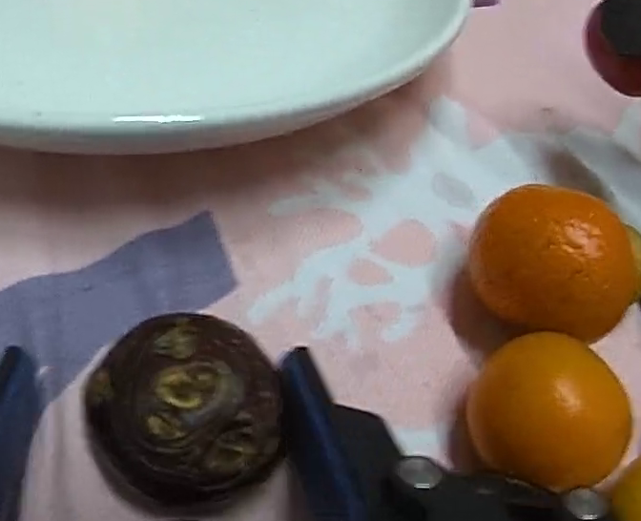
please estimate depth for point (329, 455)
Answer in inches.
3.7 inches.
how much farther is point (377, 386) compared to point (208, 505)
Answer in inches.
1.0 inches.
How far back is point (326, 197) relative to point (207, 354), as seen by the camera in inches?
2.1 inches.
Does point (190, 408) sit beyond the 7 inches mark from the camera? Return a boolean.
False
